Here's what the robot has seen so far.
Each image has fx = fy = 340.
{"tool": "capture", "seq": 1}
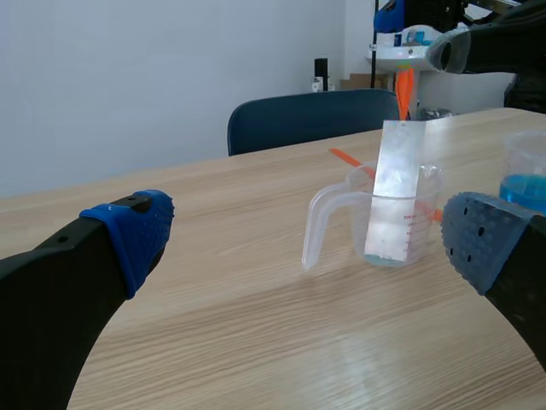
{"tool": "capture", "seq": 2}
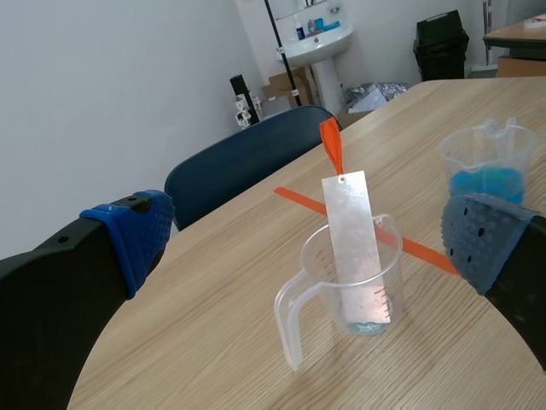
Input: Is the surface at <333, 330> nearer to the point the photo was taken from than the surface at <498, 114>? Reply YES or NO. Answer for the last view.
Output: YES
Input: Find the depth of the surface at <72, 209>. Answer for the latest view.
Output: Along the camera's viewing axis, the surface at <72, 209> is 1.094 metres out.
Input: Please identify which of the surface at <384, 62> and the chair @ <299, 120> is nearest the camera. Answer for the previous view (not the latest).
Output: Between the chair @ <299, 120> and the surface at <384, 62>, the nearer to the camera turns out to be the chair @ <299, 120>.
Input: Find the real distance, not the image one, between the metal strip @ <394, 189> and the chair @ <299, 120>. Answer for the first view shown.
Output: The metal strip @ <394, 189> and the chair @ <299, 120> sit about 0.487 metres from each other.
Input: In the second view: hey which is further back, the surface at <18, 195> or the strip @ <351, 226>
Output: Of the surface at <18, 195> and the strip @ <351, 226>, the one sitting further away is the surface at <18, 195>.
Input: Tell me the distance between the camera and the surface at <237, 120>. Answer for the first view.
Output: The surface at <237, 120> lies at roughly 0.736 metres from the camera.
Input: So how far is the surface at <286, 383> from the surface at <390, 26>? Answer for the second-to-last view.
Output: A straight line from the surface at <286, 383> to the surface at <390, 26> would be 0.321 metres long.
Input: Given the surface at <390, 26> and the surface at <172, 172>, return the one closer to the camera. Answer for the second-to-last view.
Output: Looking at the surface at <390, 26> and the surface at <172, 172>, what sits nearer the lens is the surface at <390, 26>.
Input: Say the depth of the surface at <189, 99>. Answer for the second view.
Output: Along the camera's viewing axis, the surface at <189, 99> is 1.718 metres out.
